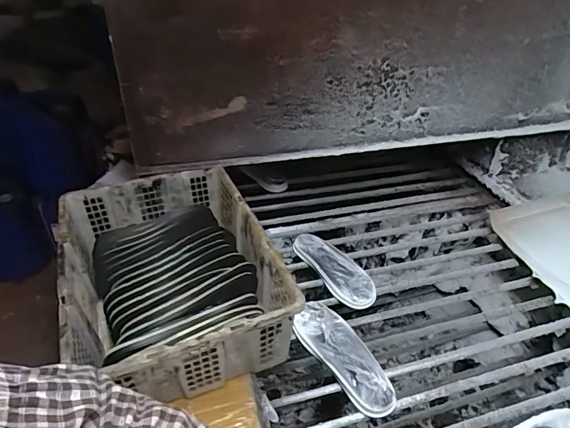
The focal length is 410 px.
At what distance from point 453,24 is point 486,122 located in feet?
1.047

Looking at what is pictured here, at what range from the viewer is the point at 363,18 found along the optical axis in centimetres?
91.3

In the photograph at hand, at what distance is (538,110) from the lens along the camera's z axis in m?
1.208

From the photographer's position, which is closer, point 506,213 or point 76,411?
point 76,411

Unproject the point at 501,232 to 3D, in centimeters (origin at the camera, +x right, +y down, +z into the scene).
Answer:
(60.0, 5.1, 112.2)

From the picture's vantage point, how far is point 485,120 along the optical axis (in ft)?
3.838

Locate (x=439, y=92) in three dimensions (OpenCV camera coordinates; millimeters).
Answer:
(408, -321, 1072)

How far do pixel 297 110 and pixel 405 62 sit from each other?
29.4cm

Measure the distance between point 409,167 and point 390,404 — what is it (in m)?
0.942

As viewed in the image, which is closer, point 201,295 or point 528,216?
point 201,295

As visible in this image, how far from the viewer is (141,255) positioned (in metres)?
0.858

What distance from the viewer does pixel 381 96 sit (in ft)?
3.384

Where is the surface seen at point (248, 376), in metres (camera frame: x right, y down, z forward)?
(-0.063, 0.282, 0.706)

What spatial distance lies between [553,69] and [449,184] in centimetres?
43.5

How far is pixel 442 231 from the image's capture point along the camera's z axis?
48.82 inches

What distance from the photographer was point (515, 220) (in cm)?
113.2

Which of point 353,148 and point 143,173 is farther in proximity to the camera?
point 353,148

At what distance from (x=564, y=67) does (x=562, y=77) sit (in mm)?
30

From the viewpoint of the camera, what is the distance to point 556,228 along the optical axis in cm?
106.9

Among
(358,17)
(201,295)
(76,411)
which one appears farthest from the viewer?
(358,17)

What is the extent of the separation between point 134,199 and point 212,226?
8.18 inches

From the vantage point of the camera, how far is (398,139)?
1115 millimetres

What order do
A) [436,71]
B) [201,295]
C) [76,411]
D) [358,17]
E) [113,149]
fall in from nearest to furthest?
1. [76,411]
2. [201,295]
3. [358,17]
4. [436,71]
5. [113,149]
